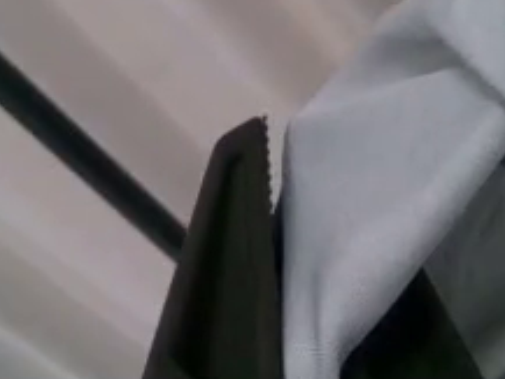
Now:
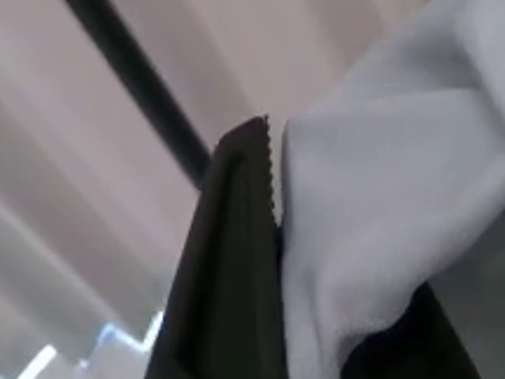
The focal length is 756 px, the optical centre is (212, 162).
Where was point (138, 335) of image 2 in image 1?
out of view
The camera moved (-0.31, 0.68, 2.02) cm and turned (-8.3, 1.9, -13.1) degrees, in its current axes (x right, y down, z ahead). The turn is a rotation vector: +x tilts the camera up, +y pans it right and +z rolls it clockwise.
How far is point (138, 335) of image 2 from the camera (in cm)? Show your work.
In image 1: out of view, so can't triangulate
Depth by eye: about 158.0 cm
